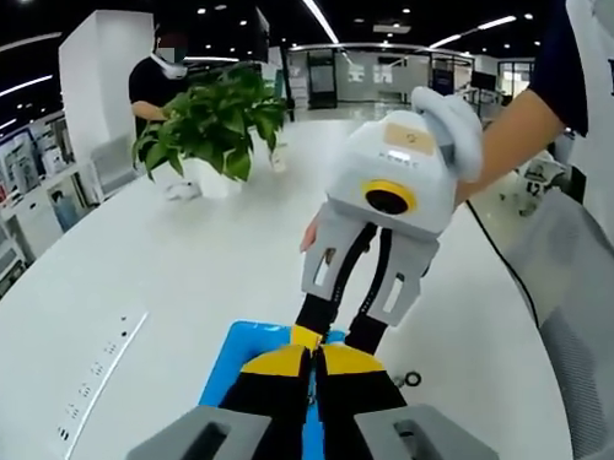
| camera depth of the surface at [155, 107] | 104.3 cm |
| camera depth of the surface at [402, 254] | 16.1 cm |
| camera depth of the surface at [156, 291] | 37.1 cm |
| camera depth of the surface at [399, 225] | 15.1 cm |
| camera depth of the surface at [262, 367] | 8.5 cm |
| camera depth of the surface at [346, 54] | 496.1 cm |
